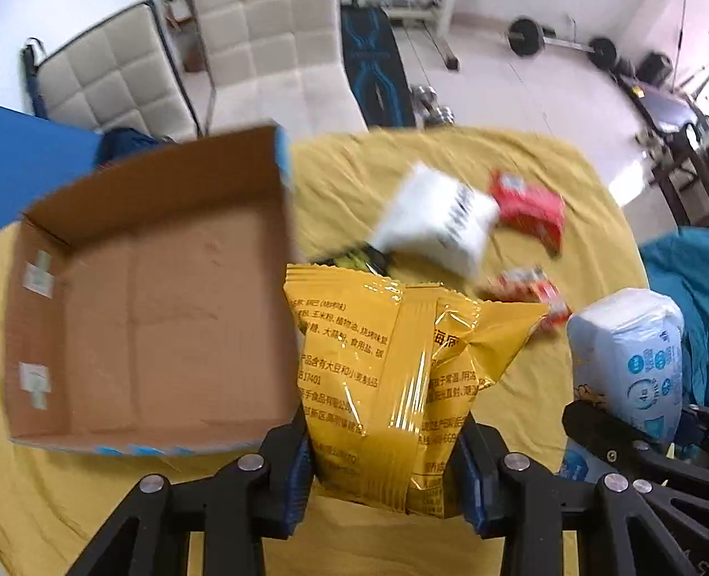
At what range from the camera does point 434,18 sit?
148.5 cm

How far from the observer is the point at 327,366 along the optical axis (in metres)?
0.086

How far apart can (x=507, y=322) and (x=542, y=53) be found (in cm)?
255.4

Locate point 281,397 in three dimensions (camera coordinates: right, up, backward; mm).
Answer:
(-72, -106, -315)

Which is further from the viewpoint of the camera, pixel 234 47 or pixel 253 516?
pixel 234 47

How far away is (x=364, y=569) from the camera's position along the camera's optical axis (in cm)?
26.5

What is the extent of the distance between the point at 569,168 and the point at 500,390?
1.144 ft

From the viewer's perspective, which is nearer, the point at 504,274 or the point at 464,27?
the point at 504,274

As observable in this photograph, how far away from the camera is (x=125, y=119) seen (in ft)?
2.290

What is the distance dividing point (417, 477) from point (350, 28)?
175.5 centimetres

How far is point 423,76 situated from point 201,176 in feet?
5.100

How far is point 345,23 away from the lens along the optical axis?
1277 millimetres

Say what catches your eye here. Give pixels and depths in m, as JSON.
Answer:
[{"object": "yellow snack bag", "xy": [379, 380], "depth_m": 0.082}]

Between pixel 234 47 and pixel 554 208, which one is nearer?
pixel 554 208

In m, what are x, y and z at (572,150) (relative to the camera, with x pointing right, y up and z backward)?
(0.341, 0.227, -0.432)

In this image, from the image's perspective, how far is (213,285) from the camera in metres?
0.344

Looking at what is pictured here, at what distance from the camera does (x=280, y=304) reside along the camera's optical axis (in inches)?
13.34

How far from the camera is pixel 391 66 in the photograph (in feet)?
4.077
